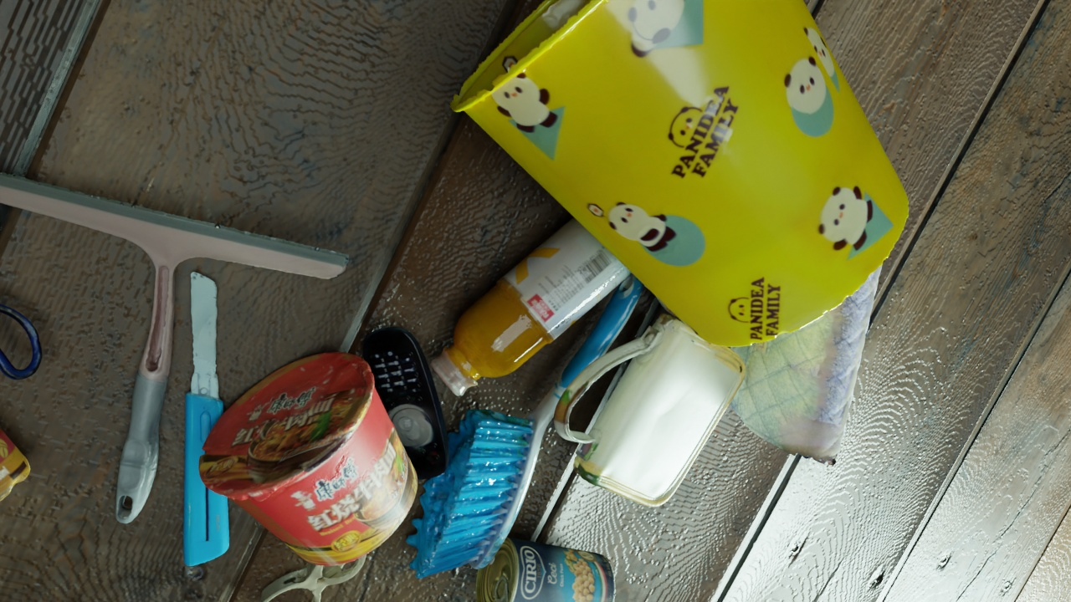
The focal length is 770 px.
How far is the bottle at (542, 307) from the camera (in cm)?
63.4
